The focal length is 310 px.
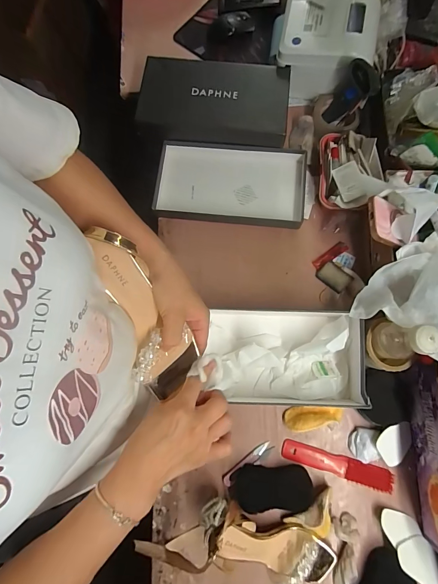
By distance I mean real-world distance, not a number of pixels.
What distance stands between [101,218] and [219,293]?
0.929 feet

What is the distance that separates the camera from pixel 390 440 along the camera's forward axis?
537mm

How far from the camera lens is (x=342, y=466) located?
549 mm

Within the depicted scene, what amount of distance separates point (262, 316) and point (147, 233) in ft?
1.033

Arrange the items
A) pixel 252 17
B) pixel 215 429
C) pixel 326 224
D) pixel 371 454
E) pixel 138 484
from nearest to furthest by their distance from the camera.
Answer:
pixel 138 484 → pixel 215 429 → pixel 371 454 → pixel 326 224 → pixel 252 17

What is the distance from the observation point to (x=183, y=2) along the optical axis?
76.3 centimetres

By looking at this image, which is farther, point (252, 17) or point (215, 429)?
point (252, 17)

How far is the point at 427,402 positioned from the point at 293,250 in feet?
1.137

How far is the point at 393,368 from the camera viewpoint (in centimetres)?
50.3

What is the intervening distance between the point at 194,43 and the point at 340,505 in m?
1.008

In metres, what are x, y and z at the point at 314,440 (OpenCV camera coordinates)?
(0.173, 0.265, 0.563)

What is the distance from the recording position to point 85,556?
30.9 centimetres

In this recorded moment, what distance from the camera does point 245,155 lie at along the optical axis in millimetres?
648

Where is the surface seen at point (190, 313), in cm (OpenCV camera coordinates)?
(-3.3, 2.5, 37.7)

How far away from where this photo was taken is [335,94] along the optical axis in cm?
64.8

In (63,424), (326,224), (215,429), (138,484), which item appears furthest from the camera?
(326,224)

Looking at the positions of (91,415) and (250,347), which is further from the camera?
(250,347)

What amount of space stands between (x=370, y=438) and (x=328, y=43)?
73.3 centimetres

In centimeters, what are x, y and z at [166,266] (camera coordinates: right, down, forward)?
(-6.1, -3.1, 36.5)

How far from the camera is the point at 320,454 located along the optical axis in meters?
0.556

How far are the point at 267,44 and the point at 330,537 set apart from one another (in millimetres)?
1000

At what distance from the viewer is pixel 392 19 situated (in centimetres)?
65.1

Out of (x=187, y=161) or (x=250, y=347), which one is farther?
(x=187, y=161)
